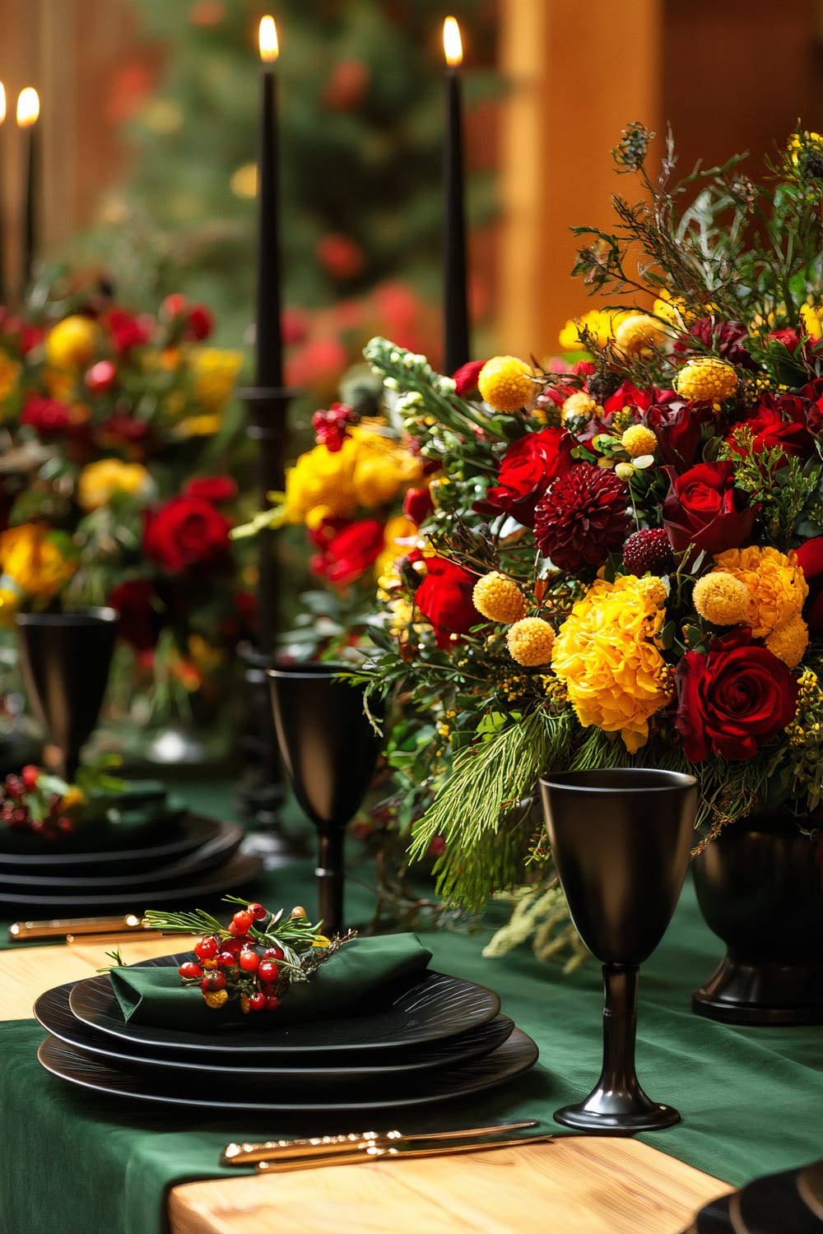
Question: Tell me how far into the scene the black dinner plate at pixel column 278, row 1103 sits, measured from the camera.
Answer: 1.22 metres

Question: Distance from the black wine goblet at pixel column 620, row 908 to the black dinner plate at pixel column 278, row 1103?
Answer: 0.20 metres

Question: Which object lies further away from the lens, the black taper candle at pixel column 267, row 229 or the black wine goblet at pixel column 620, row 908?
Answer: the black taper candle

